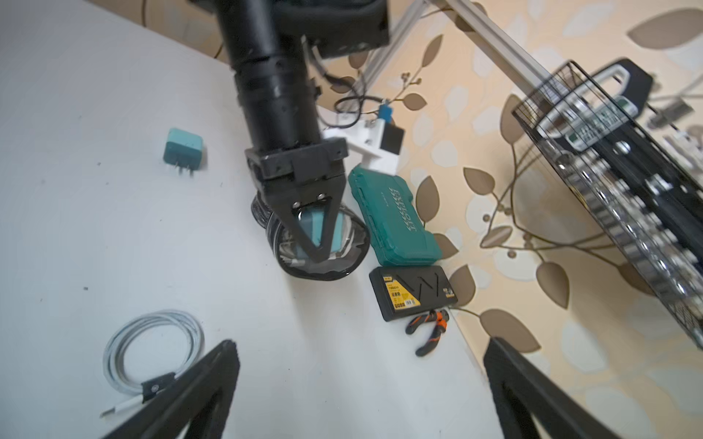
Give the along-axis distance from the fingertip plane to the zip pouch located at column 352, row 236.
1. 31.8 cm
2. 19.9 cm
2. 19.9 cm

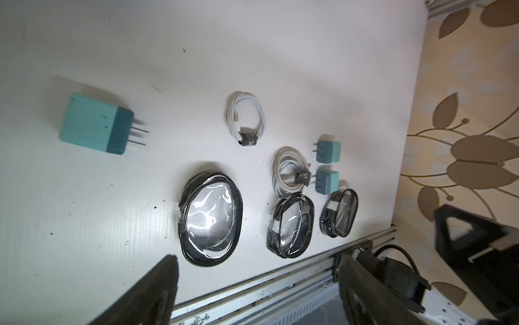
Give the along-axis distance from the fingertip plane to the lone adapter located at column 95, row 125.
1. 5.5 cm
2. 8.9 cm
2. 8.9 cm

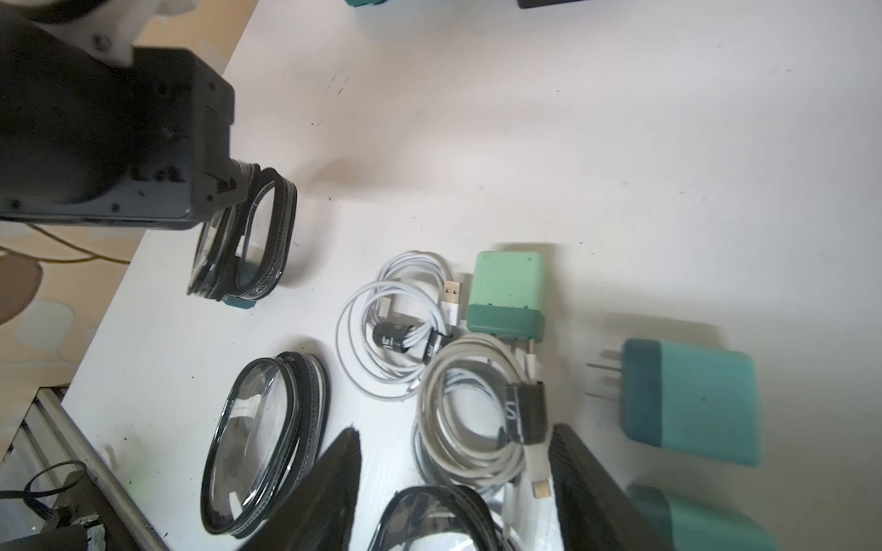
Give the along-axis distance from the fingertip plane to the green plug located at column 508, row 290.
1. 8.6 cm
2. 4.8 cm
1. 8.6 cm

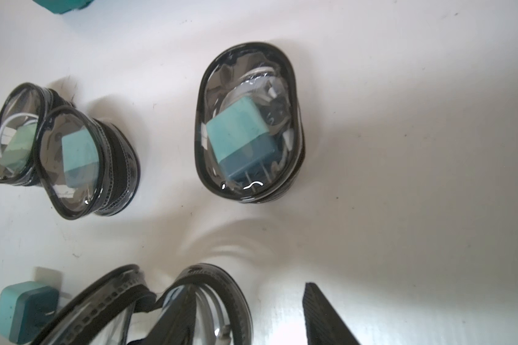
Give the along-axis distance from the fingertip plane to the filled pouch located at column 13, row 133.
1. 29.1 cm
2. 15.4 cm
2. 15.4 cm

